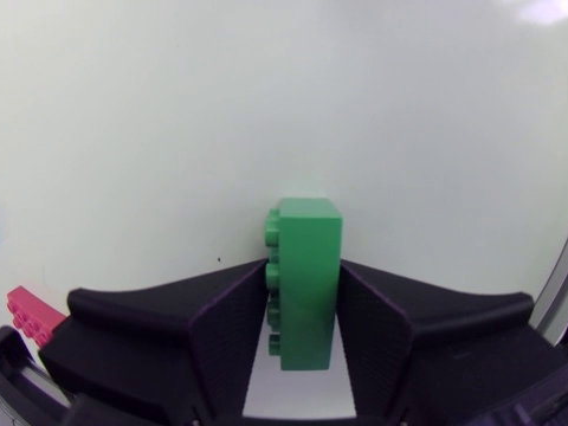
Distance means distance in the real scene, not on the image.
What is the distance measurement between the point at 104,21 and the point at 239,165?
0.112 m

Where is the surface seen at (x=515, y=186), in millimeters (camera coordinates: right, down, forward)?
(124, -11, 104)

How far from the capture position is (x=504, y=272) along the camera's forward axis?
11.5 cm

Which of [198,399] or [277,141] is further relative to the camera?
[277,141]

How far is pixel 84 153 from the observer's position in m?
0.106

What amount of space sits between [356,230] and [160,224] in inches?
3.40

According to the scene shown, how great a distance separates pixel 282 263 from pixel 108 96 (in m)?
0.110

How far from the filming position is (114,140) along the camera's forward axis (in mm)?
104

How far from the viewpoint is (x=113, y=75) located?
97 mm

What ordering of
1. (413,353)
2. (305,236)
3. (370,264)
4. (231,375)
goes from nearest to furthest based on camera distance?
(413,353), (231,375), (305,236), (370,264)

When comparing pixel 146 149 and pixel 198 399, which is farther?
pixel 146 149

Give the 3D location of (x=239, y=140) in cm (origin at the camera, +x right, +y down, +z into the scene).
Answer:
(-1.8, -2.9, 10.3)

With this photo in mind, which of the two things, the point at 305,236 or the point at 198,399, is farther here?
the point at 305,236

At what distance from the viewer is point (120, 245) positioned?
0.116m

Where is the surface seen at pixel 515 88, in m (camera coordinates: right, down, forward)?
(0.124, -0.065, 0.092)

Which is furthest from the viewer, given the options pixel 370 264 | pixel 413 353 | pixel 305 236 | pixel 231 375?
pixel 370 264

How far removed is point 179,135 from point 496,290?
188mm

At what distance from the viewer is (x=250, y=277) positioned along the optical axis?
8.2 centimetres

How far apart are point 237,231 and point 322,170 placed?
4.3cm

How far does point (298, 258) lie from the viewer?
0.089 meters

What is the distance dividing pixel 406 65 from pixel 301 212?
0.078 m

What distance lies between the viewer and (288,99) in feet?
0.326

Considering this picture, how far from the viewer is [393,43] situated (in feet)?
0.302
